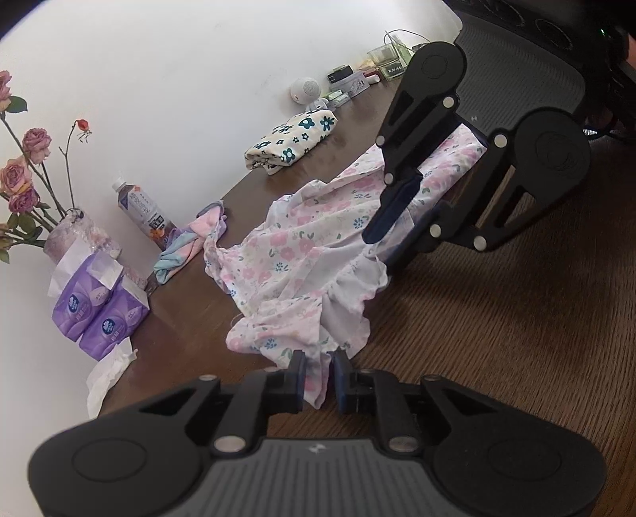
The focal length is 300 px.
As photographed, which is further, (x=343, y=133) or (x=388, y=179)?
(x=343, y=133)

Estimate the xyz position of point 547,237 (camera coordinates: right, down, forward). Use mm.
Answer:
(145, -32, 143)

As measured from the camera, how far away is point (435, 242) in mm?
156

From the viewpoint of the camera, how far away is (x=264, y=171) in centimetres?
61.0

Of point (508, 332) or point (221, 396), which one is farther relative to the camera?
point (508, 332)

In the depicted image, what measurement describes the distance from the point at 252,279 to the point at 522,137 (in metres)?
0.254

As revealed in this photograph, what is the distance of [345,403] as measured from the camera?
102mm

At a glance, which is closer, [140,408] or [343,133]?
[140,408]

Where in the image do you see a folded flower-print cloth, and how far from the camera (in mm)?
[292, 141], 497 mm

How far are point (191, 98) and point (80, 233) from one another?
1.362ft

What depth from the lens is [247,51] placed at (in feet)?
1.965

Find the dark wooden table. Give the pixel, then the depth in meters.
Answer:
(496, 338), 0.130 meters

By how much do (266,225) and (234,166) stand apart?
1.488 ft

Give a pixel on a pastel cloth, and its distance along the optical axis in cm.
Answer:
(195, 238), 48.3 cm

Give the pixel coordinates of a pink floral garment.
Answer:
(301, 247)

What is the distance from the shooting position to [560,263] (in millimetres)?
129

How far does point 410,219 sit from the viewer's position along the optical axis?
0.659 feet

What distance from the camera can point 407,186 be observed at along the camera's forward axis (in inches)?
6.51

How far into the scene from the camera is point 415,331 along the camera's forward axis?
0.533ft

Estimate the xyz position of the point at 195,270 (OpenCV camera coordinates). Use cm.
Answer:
(-19.0, -2.7, 43.1)

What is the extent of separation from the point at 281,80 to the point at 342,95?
18.3 cm

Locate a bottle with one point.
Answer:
(141, 209)
